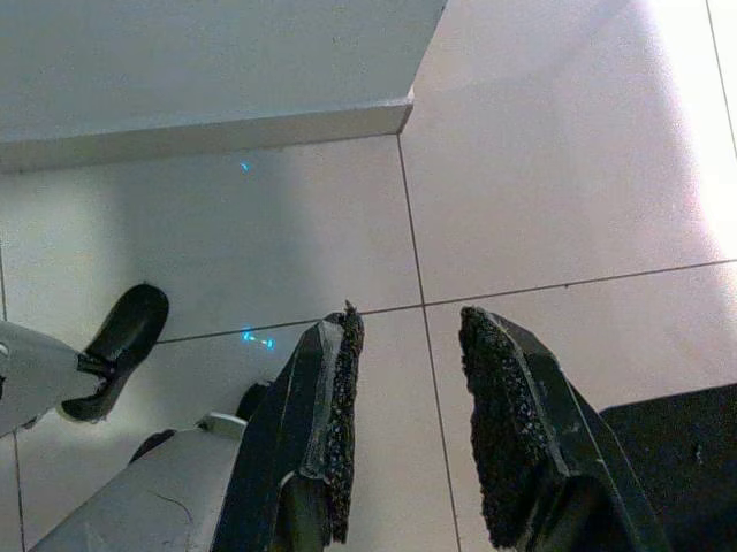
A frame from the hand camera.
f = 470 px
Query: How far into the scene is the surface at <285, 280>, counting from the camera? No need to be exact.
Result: 27 in
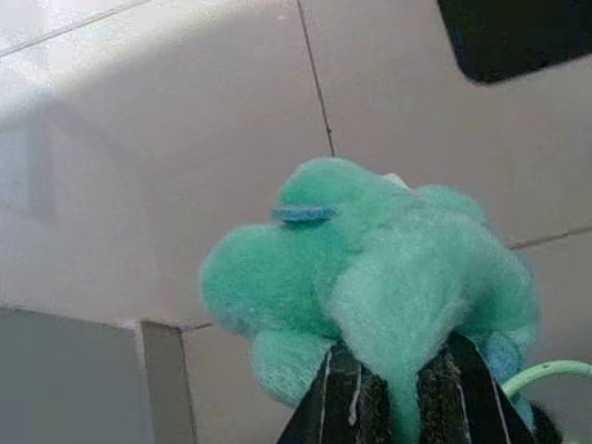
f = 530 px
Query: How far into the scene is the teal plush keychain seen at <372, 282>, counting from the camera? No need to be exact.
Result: 4 in
